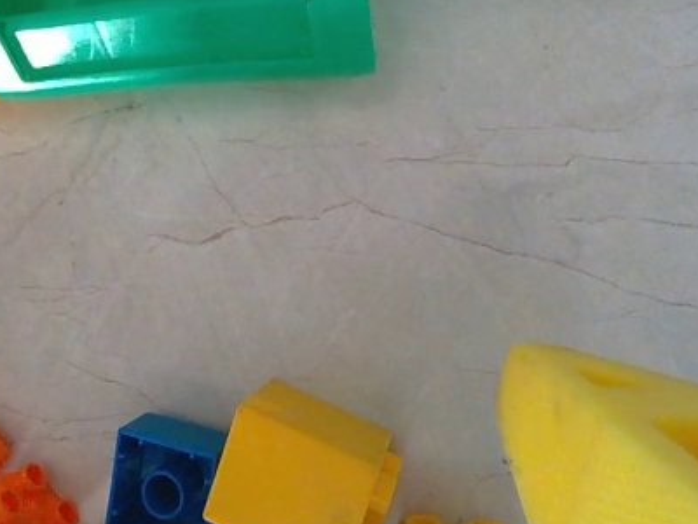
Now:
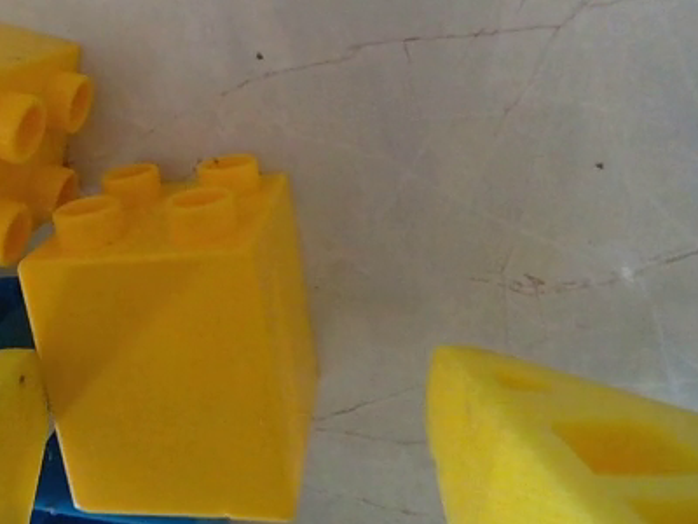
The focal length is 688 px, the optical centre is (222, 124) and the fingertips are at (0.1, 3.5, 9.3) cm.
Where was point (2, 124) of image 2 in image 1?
[381, 494]
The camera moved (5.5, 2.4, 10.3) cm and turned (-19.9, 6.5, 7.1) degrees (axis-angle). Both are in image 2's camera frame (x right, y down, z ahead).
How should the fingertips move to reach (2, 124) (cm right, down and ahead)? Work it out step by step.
Same point in image 1: (381, 494)
Lens distortion: small
Corrected for the turn = (381, 494) rotated by (19.9, -6.5, -7.1) degrees = (313, 207)
Parallax in x = 313 − 2 = 311 px
Pixels from centre = 313 − 222 = 91 px
Depth = (focal length × move right − pixels from centre × move ahead) / parallax = (688 × 5.5 − 91 × 10.3) / 311 = (3784 − 937.3) / 311 = 2846.7 / 311 = 9.2 cm
Right of the camera = (x − centre x) × depth / focal length = (2 − 222) × 9.2 / 688 = -2.9 cm
Down from the camera = (y − centre y) × depth / focal length = (124 − 124) × 9.2 / 688 = 0.0 cm
Offset = (right, down, depth) − fingertips = (-2.9, 0.0, 9.2) − (0.1, 3.5, 9.3) = (-3.0, -3.5, -0.1) cm
Is that point where the fingertips would close? no
